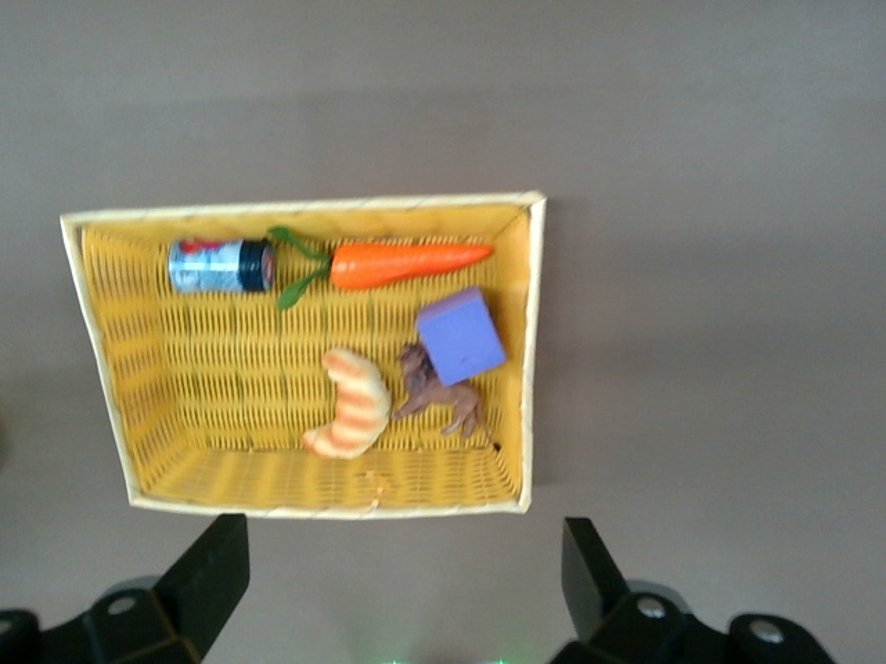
From the image, the width of the yellow basket is estimated at 15.2 inches.
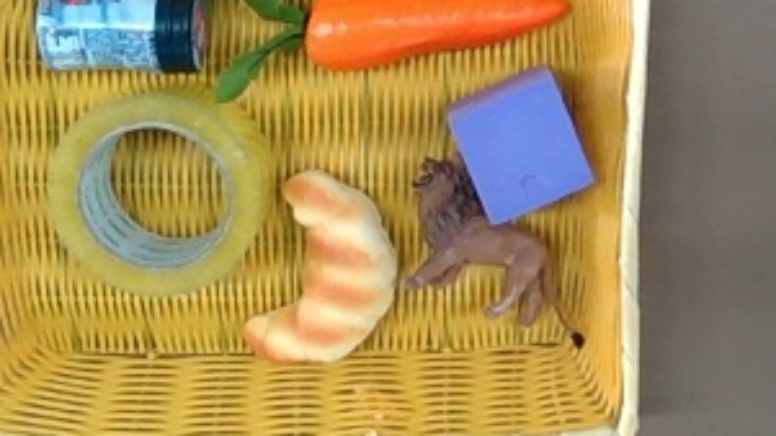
From the image, the width of the tape is estimated at 4.6 inches.
